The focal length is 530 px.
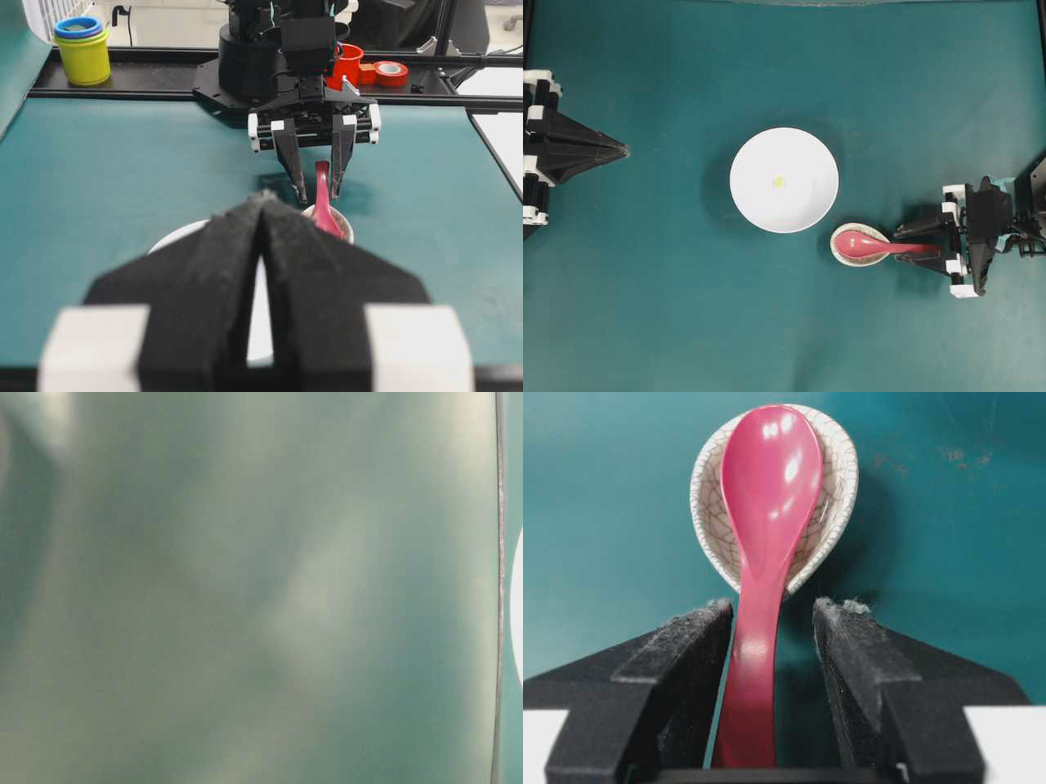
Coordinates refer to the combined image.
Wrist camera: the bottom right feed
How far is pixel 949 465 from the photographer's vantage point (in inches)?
8.85

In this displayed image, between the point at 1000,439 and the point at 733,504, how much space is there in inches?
4.78

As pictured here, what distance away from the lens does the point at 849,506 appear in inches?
7.15

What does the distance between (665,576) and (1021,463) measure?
0.154 m

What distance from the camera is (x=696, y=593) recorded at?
0.207 m

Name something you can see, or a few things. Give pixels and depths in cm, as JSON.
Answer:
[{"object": "glossy pink-red spoon", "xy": [764, 514], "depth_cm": 19.4}]

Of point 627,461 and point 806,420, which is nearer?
point 806,420

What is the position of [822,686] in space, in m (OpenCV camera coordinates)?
(0.014, 0.031, 0.180)

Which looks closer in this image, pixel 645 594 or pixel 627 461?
pixel 645 594

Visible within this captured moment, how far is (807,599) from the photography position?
19.9 centimetres

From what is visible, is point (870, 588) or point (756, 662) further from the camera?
point (870, 588)

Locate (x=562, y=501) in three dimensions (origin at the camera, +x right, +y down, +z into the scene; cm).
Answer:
(-10.0, -4.3, 24.3)

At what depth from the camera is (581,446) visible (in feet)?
0.856

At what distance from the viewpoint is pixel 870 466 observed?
0.756ft

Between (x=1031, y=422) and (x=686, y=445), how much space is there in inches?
6.12

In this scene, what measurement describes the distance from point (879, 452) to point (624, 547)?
11.8cm

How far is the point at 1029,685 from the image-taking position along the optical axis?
0.561ft

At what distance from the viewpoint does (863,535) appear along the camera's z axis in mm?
211
